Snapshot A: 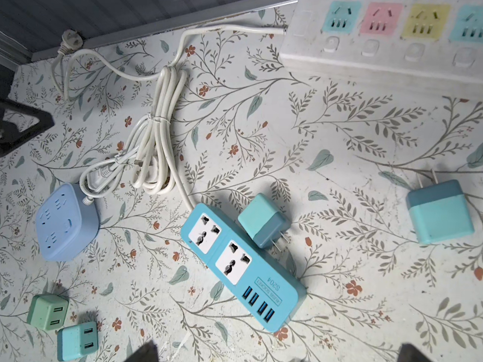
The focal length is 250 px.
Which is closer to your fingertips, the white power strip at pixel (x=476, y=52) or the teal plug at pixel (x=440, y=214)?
The teal plug.
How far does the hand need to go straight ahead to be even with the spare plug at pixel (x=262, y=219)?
About 17.8 centimetres.
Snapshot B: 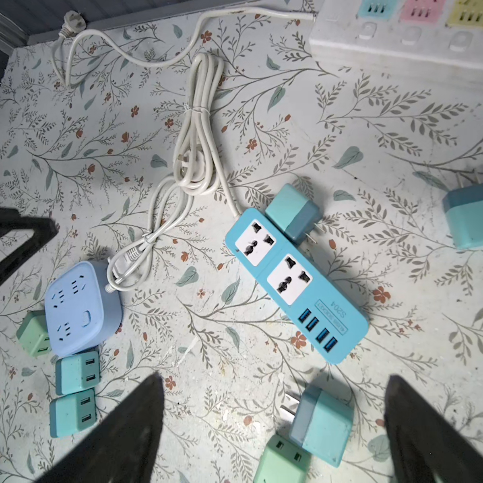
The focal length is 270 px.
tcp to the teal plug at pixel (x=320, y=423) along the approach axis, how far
About 7.6 centimetres.
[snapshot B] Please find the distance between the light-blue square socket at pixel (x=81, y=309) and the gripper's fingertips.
About 34.8 centimetres.
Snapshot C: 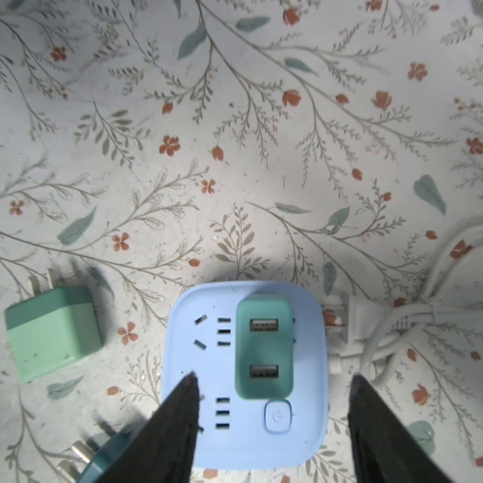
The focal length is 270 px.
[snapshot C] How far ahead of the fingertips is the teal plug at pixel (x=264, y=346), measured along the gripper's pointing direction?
About 2.4 centimetres.
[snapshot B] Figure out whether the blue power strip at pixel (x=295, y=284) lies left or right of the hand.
Right.
